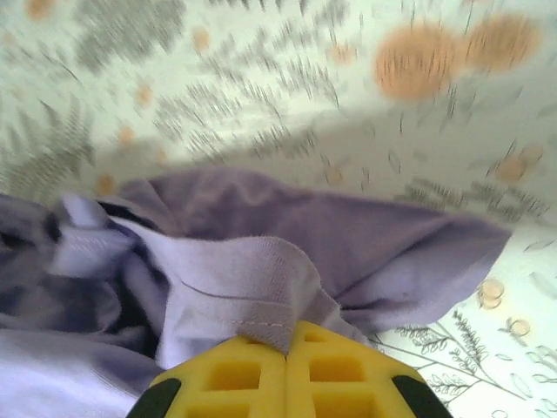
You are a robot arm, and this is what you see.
**Depth estimate for point x=480, y=303, please. [m] No need to be exact.**
About 0.17 metres.

**How far is point x=223, y=158 located from point x=480, y=303, in m? No need to be exact.**
About 0.17 metres apart.

**If I'm looking through this camera, how far away is point x=262, y=341, in m? No need to be exact.**
I'd say 0.08 metres.

**What is the distance between the camera and point x=402, y=347, in m? No need to be exact.**
It's about 0.18 metres away.

